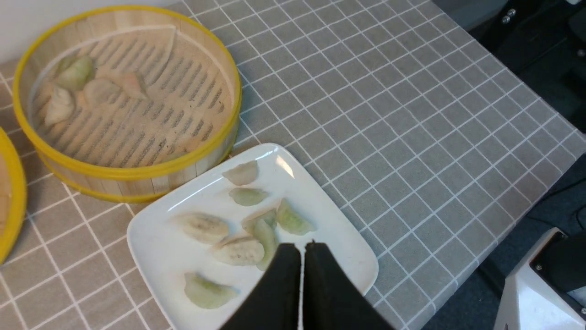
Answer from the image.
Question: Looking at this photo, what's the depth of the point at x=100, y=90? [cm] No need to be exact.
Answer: I'd estimate 52cm.

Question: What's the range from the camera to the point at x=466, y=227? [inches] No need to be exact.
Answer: Approximately 23in.

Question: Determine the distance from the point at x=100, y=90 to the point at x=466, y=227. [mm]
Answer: Close to 521mm.

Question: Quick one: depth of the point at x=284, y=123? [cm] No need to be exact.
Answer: Roughly 61cm.

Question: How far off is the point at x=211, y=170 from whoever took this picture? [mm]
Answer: Its depth is about 519mm.

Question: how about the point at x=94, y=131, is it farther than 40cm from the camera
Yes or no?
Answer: Yes

